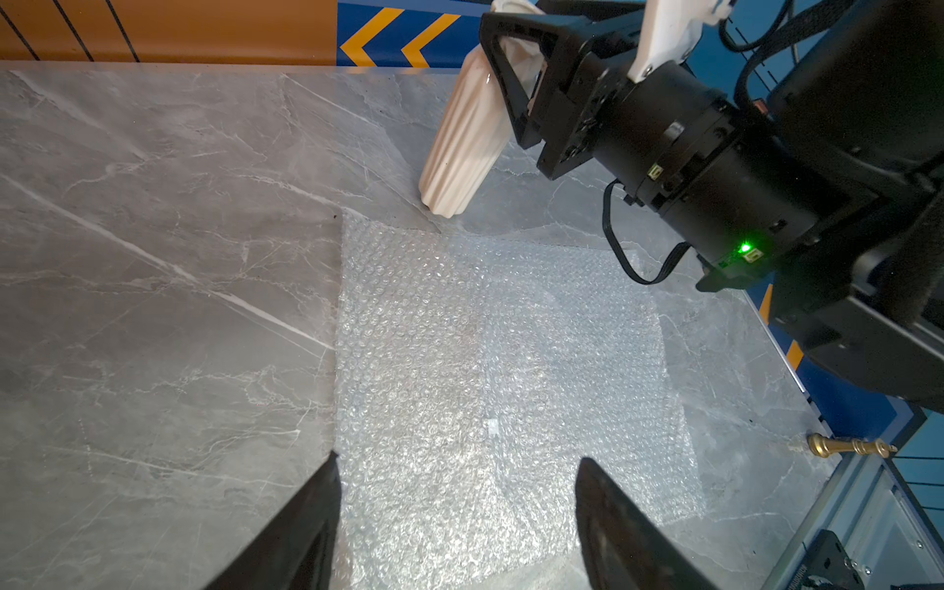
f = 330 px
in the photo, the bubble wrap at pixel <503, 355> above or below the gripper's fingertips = above
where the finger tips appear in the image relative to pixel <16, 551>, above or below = above
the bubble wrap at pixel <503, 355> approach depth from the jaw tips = 219 mm
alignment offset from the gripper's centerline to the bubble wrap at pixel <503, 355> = right: 41 mm, down: 125 mm
